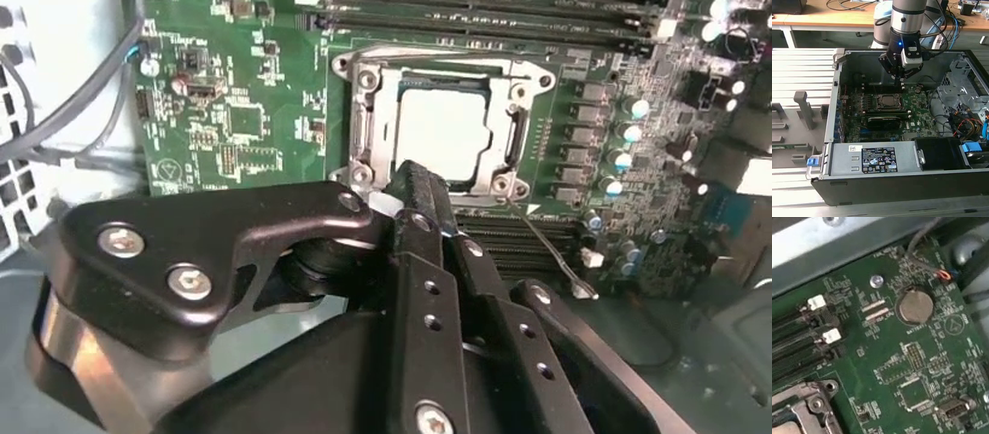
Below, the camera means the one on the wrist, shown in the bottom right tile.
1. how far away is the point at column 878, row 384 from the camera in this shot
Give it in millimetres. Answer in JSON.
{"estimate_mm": 246}
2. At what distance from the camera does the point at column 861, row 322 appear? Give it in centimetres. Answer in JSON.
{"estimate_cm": 24.4}
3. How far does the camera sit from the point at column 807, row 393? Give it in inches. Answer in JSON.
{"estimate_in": 9.2}
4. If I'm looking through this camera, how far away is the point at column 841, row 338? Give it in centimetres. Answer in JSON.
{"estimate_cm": 23.7}
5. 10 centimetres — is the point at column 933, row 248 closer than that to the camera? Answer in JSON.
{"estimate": false}
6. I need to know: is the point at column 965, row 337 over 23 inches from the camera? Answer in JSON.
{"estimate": false}
